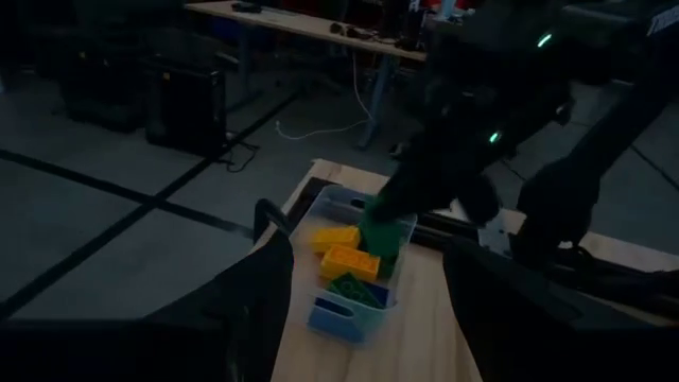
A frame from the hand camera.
Q1. How far laterally do the gripper fingers have to travel to be aligned with the yellow brick at (345, 260)? Tell me briefly.
A1. Approximately 7 mm to the left.

Q2. I need the approach-axis distance from the fingertips to the yellow brick at (345, 260). Tell me briefly.
A2. I'd say 280 mm.

Q3. To point my fingers straight at the yellow brick at (345, 260), up or down in my image? Tell me briefly.
A3. Camera frame says down.

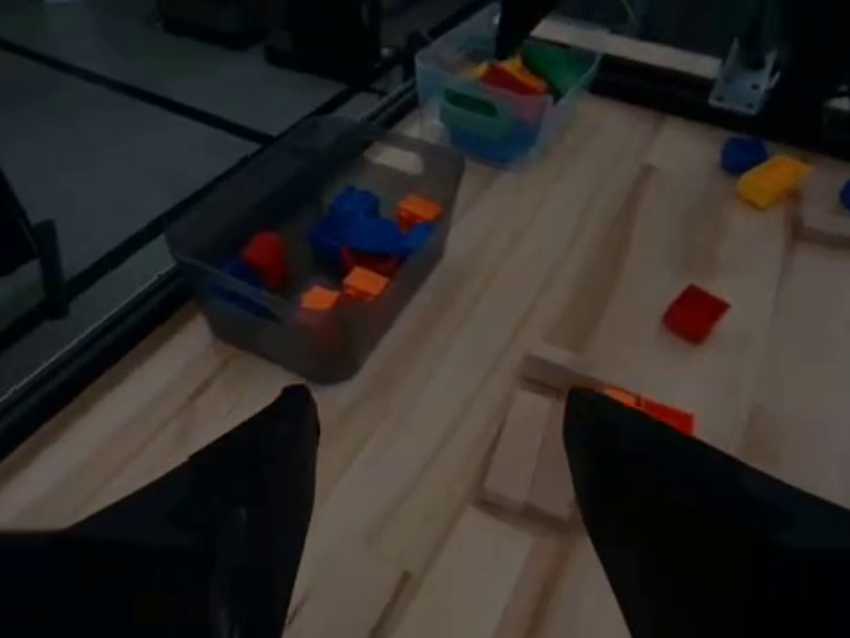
Q4. How far laterally do the gripper fingers have to travel to be aligned with the orange brick at (366, 284)? Tell me briefly.
A4. Approximately 32 mm to the left.

Q5. I need the approach-axis distance from the fingertips to the orange brick at (366, 284). Tell me briefly.
A5. I'd say 295 mm.

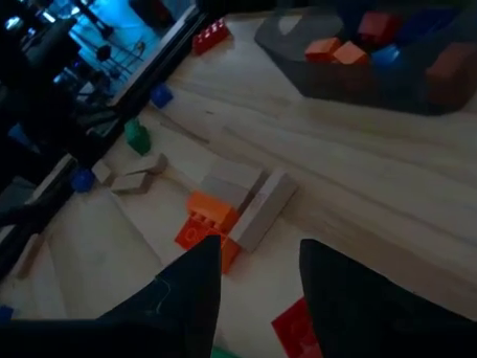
Q6. How far laterally do the gripper fingers have to travel to be aligned with the orange brick at (323, 47)? Tell me briefly.
A6. Approximately 82 mm to the right.

Q7. I need the approach-axis distance from the fingertips to the orange brick at (323, 47). Tell me briefly.
A7. I'd say 278 mm.

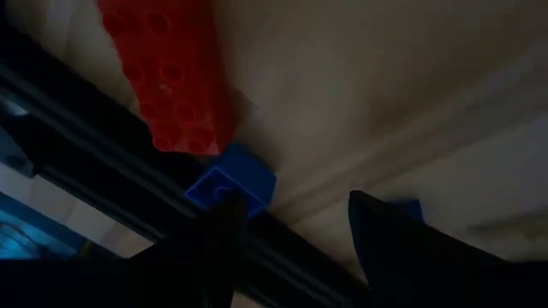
Q8. How far laterally do the gripper fingers have to travel to be aligned with the blue brick at (236, 174)? Tell me briefly.
A8. Approximately 28 mm to the left.

Q9. I need the approach-axis distance from the fingertips to the blue brick at (236, 174). Tell me briefly.
A9. I'd say 19 mm.

